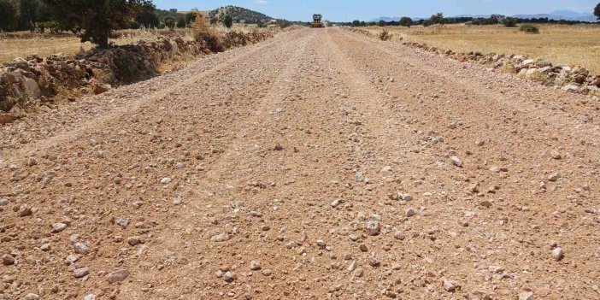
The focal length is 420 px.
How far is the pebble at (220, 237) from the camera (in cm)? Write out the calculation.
Edges: (210, 239), (229, 235)
Real size ≈ 19.2 cm
Apparent size = √((229 − 210)² + (239 − 235)²) = 19 px
Distance = focal length × real size ÷ apparent size = 420 × 19.2 ÷ 19 = 424.4 cm
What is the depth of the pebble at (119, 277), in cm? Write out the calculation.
Edges: (106, 279), (129, 273)
Real size ≈ 21.0 cm
Apparent size = √((129 − 106)² + (279 − 273)²) = 24 px
Distance = focal length × real size ÷ apparent size = 420 × 21.0 ÷ 24 = 367.5 cm
